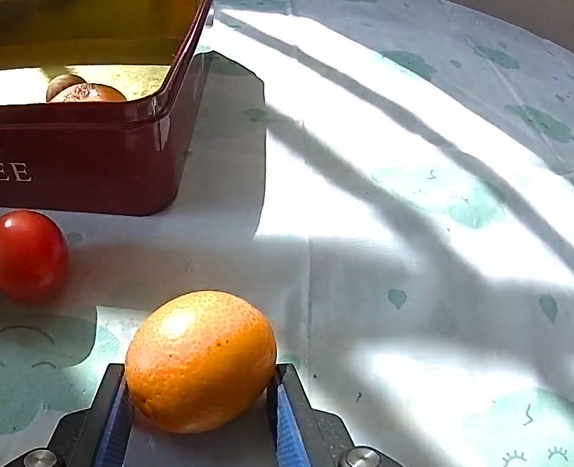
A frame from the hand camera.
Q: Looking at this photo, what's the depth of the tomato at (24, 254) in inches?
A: 4.6 inches
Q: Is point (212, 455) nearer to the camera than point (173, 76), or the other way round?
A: Point (212, 455)
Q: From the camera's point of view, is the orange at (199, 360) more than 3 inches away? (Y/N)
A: Y
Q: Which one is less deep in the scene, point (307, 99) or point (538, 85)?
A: Point (307, 99)
